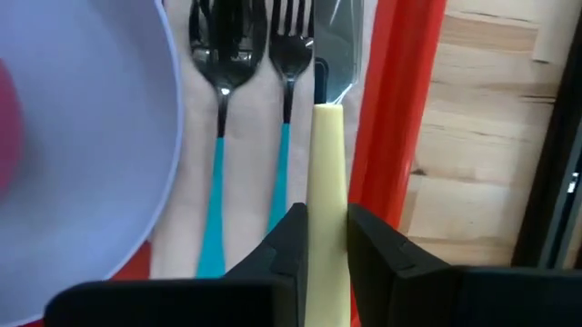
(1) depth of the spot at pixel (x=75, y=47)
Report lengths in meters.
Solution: 0.165 meters.
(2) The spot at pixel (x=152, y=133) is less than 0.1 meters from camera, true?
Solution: No.
